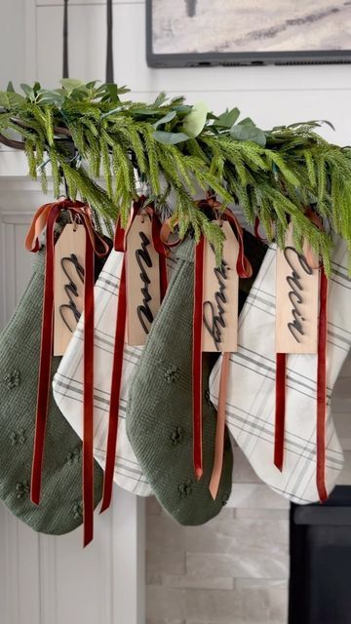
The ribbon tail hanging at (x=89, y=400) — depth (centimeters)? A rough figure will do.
169 cm
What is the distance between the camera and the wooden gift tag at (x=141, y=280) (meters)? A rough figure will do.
1.69 m
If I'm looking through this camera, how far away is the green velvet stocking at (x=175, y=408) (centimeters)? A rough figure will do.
168 cm
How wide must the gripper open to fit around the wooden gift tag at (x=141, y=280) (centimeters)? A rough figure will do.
5 cm
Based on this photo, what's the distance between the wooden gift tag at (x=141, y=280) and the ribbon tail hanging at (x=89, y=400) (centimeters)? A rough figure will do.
21 cm
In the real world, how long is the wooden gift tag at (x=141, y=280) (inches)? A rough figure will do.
8 in
